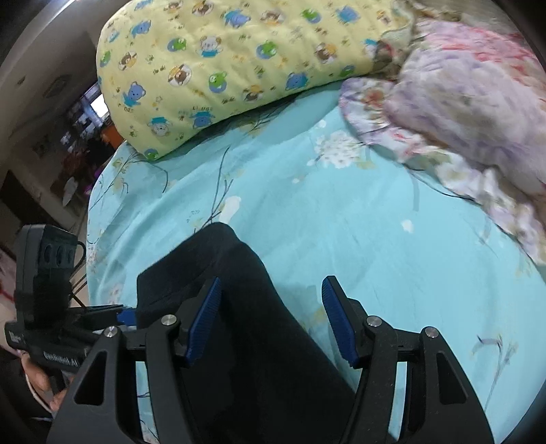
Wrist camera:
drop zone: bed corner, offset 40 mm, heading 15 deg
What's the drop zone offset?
40 mm
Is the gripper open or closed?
The gripper is open, with a gap between its two fingers.
Which one is more in the foreground, the point at column 187, row 197 or the spot at column 239, row 307? Answer in a sentence.
Checking the point at column 187, row 197 against the spot at column 239, row 307, the one with less depth is the spot at column 239, row 307.
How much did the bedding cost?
Can't tell from the photo.
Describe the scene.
A black gripper with blue-lined fingers is held over a bed with a light blue floral sheet. A dark piece of fabric lies bunched up on the sheet, with a yellow cartoon-print pillow and a pink and white floral item farther back. The darker edge of the room is visible at the left.
camera to the yellow cartoon-print pillow at column 222, row 68 distance pls
Answer in a sentence.
The yellow cartoon-print pillow at column 222, row 68 has a depth from the camera of 8.0 in.
Looking at this photo, is the point at column 294, row 82 or the point at column 290, row 264 farther from where the picture was taken? Answer in a sentence.
Of the point at column 294, row 82 and the point at column 290, row 264, the one sitting further away is the point at column 294, row 82.
